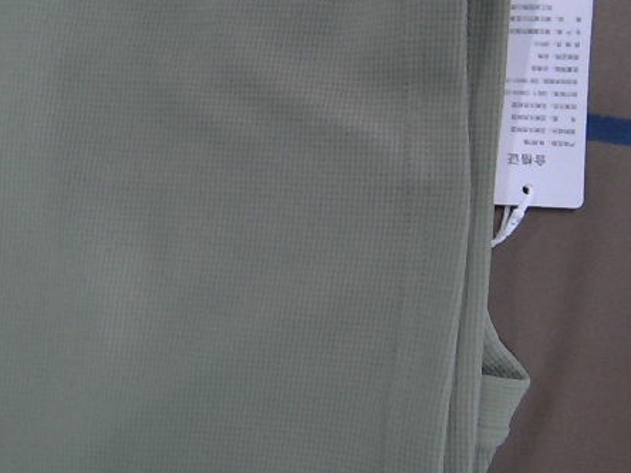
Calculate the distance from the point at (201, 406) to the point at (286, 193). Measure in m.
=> The distance is about 0.09 m.
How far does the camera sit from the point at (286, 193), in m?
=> 0.25 m from the camera.
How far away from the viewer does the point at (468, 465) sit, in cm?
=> 25 cm.
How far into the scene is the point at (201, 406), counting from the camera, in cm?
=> 26 cm, roughly.
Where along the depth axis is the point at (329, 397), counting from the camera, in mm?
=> Its depth is about 253 mm.
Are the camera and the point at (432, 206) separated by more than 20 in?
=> No
